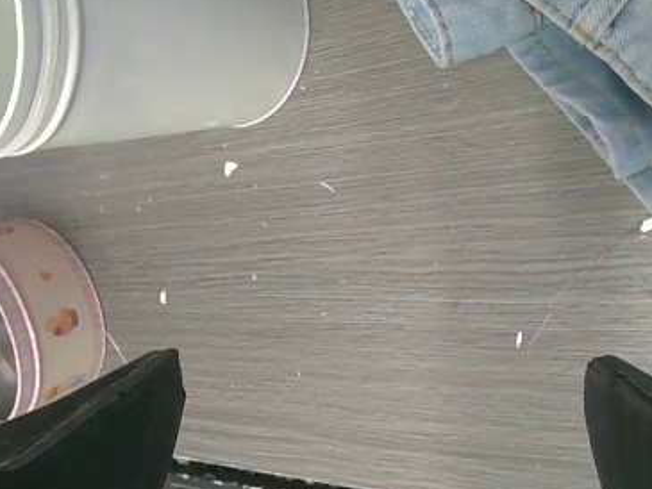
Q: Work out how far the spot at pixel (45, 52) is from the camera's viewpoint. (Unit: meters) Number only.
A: 0.237
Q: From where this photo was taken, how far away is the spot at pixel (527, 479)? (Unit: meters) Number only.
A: 0.336
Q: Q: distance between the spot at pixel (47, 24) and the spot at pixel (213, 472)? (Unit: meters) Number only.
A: 0.326
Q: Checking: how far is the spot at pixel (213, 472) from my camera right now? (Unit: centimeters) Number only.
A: 47.1
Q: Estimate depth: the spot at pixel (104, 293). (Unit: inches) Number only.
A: 19.2
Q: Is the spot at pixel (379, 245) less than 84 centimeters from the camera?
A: yes
